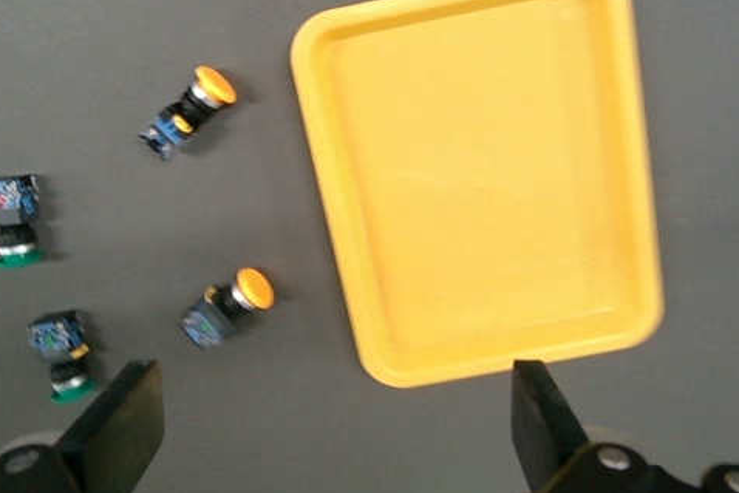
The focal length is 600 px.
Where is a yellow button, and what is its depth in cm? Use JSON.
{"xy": [211, 79], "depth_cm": 48.1}
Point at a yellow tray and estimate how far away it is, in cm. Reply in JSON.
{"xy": [472, 110], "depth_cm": 50.7}
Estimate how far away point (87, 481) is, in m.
0.11
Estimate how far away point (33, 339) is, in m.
0.54
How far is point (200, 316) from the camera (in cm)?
52.6
